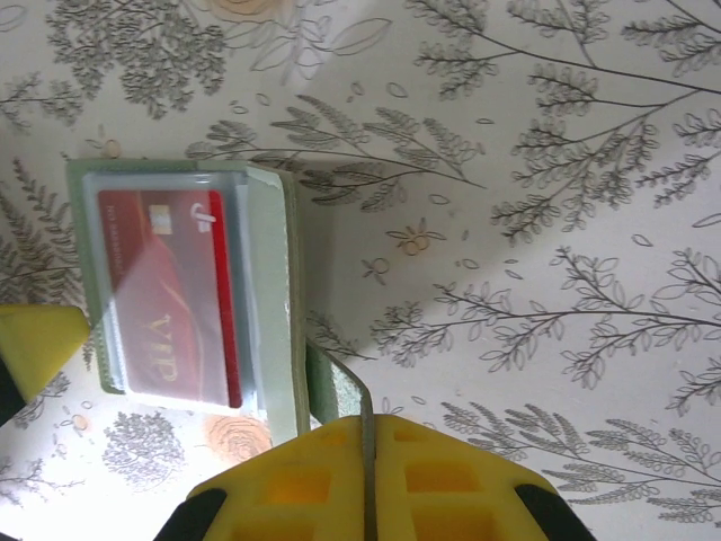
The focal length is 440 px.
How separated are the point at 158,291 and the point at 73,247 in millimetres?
63

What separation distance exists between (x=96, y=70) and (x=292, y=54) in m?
0.09

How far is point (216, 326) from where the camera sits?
6.44 inches

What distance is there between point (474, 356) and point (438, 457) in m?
0.09

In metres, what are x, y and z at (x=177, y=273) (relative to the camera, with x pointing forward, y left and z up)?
(0.162, 0.069, -0.001)

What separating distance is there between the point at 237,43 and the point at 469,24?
0.08 m

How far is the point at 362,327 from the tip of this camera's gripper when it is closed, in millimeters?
72

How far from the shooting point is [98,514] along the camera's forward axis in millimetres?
241

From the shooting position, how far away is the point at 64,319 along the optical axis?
0.592 ft

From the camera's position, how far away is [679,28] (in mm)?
114

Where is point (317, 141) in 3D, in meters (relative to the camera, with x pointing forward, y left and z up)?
(0.151, 0.016, 0.044)

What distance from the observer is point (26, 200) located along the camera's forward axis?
7.83 inches

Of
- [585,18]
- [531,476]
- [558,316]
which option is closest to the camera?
[531,476]

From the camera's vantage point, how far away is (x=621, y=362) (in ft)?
0.46

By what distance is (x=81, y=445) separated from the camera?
0.23 meters

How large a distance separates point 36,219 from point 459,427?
0.21 meters

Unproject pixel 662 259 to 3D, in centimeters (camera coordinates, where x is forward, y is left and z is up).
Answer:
(12.8, -8.8, 0.3)

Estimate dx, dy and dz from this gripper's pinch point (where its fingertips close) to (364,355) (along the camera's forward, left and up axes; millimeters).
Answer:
(73, 1, 3)

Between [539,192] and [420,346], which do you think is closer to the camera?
[539,192]

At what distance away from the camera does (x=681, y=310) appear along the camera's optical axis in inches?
5.13

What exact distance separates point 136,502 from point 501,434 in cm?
19.4

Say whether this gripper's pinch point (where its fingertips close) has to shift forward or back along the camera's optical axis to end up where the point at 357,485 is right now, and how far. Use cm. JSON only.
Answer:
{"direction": "back", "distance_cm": 3.0}

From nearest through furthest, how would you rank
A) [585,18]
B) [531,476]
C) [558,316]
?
[531,476], [585,18], [558,316]

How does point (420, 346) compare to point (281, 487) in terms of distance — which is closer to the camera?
point (281, 487)

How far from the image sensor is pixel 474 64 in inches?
5.15

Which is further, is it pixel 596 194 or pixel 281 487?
pixel 596 194

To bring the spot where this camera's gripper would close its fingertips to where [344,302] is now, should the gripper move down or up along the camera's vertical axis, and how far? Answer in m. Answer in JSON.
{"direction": "up", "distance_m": 0.024}
